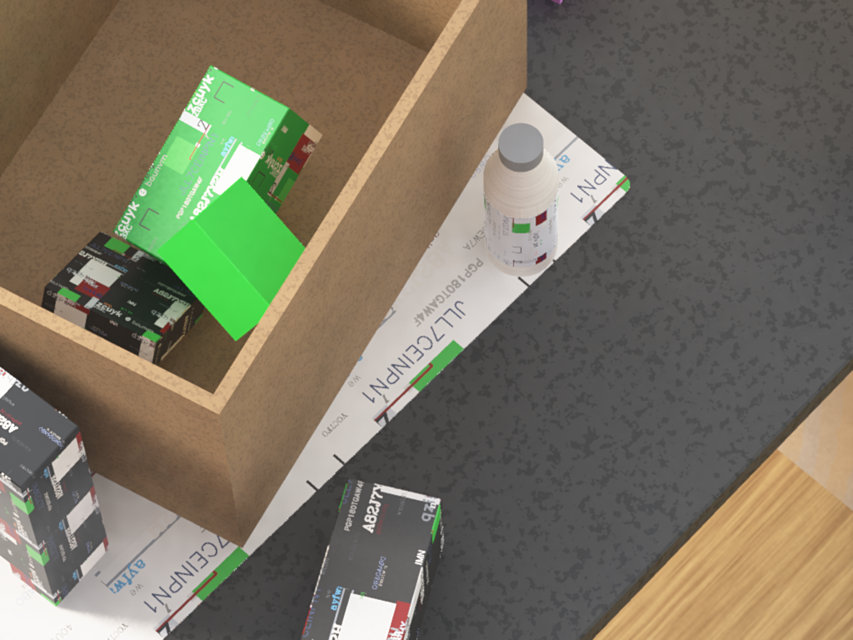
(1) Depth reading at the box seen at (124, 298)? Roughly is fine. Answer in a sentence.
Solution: The box seen at (124, 298) has a depth from the camera of 2.6 m.
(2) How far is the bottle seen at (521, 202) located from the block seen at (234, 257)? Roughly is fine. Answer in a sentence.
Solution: The Euclidean distance from the bottle seen at (521, 202) to the block seen at (234, 257) measures 0.2 m.
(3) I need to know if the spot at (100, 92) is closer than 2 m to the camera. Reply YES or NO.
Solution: NO
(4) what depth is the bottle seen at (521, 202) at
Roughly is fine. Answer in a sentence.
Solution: The bottle seen at (521, 202) has a depth from the camera of 2.6 m.
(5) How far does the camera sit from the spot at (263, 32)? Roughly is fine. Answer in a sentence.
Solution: Along the camera's viewing axis, the spot at (263, 32) is 2.8 m out.
